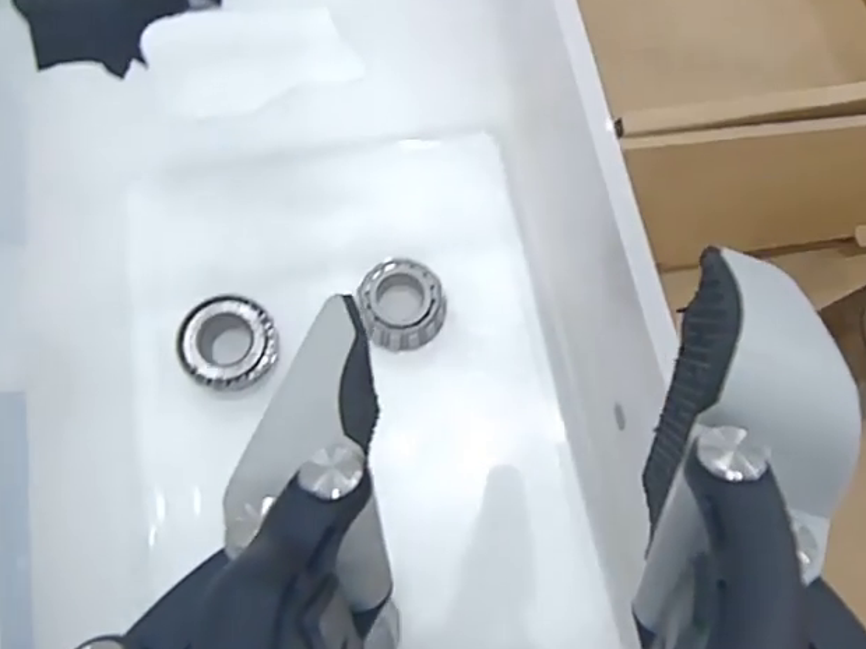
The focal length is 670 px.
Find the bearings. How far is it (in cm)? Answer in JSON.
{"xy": [229, 341], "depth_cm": 26.9}
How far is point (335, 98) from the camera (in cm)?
27.5
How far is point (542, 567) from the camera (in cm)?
25.9
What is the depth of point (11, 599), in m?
0.157
